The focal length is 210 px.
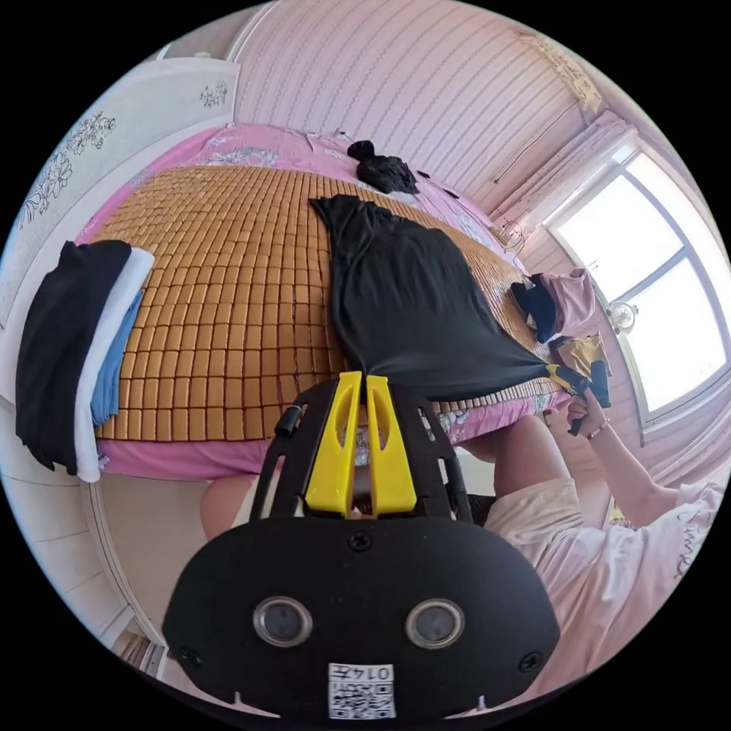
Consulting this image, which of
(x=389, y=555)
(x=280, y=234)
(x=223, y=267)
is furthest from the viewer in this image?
(x=280, y=234)

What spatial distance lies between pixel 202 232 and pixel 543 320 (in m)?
1.035

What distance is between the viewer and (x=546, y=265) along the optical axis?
134.2cm

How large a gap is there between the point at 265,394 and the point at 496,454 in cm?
56.3

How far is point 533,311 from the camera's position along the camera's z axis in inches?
25.68

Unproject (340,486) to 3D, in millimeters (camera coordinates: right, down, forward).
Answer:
(-9, 37, 65)

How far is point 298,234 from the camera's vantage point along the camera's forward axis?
360 mm

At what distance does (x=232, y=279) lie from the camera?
0.883 ft

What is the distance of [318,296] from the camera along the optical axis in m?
0.316

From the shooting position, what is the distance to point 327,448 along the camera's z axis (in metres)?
0.077

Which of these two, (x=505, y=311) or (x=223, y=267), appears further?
(x=505, y=311)

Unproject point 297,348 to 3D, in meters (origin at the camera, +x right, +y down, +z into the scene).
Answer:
(-0.093, -0.034, 0.273)

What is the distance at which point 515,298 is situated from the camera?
716mm

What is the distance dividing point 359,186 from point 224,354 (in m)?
0.732

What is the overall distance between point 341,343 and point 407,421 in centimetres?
21.4

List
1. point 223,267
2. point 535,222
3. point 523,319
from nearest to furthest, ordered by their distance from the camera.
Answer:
point 223,267
point 523,319
point 535,222

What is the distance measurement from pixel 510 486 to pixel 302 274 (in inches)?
22.06

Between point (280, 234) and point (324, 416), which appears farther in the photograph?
point (280, 234)

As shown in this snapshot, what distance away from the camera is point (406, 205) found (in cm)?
66.5

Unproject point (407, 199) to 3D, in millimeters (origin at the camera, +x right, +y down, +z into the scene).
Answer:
(166, -728, 711)

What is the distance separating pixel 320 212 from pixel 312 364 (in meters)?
0.393

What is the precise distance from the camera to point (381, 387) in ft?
0.363

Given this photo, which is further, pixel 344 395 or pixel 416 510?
pixel 344 395
